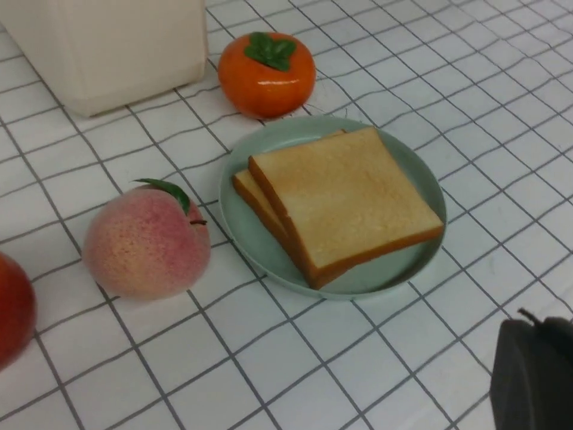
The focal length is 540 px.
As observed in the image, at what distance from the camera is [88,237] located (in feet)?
1.100

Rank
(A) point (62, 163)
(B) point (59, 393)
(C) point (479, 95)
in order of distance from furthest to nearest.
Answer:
(C) point (479, 95) > (A) point (62, 163) > (B) point (59, 393)

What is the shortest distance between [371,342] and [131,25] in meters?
0.286

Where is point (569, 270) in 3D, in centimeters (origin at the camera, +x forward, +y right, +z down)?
(42.0, 22.8, 4.5)

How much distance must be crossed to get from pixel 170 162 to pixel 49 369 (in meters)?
0.181

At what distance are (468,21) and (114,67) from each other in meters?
0.421

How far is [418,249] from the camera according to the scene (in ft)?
1.326

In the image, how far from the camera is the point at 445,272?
0.407 meters

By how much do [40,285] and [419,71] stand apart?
1.335ft

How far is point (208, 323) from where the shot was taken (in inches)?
14.21

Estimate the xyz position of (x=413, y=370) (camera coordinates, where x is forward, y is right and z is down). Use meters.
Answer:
(0.355, 0.085, 0.104)

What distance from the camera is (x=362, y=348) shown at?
0.361 m

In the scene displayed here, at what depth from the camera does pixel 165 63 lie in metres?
0.444

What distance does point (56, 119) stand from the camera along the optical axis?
1.494 ft

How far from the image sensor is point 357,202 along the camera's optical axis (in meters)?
0.399

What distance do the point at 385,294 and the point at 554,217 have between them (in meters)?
0.182

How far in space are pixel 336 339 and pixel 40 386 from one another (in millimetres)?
181

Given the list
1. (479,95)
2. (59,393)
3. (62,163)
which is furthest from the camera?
(479,95)

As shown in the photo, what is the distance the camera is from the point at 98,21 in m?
0.391

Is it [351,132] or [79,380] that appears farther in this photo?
[351,132]

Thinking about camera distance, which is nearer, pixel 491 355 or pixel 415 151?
pixel 491 355

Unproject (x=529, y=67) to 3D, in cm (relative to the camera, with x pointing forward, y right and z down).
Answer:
(58.9, 27.1, -16.4)
